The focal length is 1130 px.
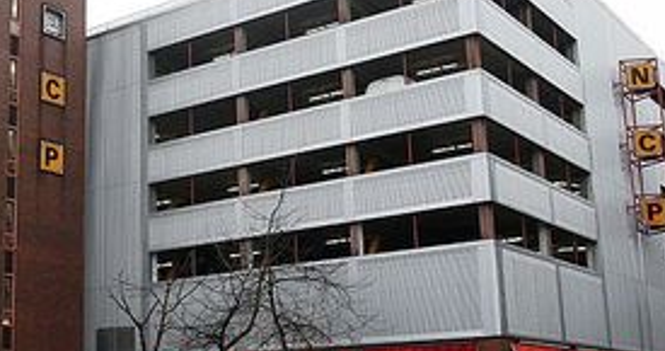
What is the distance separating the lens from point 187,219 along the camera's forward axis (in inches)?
1855

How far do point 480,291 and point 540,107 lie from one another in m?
10.2

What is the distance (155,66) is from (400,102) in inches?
528

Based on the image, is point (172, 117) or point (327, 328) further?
point (172, 117)

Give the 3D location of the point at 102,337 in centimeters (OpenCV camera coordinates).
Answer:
(-972, 689, 4728)

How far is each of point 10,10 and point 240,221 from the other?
12.7 m

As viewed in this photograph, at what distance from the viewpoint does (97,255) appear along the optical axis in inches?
1917

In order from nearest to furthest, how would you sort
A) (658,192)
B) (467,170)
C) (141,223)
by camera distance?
(467,170) < (141,223) < (658,192)

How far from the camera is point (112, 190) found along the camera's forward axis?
49.3 meters

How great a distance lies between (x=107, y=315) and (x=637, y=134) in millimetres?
25658

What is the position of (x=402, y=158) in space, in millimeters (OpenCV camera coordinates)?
(2698, -663, 44740)

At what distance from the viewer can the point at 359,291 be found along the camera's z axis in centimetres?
4182

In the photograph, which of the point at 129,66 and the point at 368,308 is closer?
the point at 368,308

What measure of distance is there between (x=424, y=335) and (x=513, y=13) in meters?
14.9

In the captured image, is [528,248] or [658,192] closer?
[528,248]

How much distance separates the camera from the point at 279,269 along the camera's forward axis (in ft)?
138

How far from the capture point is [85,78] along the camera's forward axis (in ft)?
162

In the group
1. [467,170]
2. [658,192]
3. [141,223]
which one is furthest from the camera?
[658,192]

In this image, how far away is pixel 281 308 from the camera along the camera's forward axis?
3958 cm

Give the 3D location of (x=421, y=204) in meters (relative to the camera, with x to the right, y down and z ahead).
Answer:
(3.18, 1.04, 41.31)

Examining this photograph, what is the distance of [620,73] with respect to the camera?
184 feet

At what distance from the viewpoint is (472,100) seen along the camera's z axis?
40.7 m

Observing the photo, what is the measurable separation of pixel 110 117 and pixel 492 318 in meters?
20.5
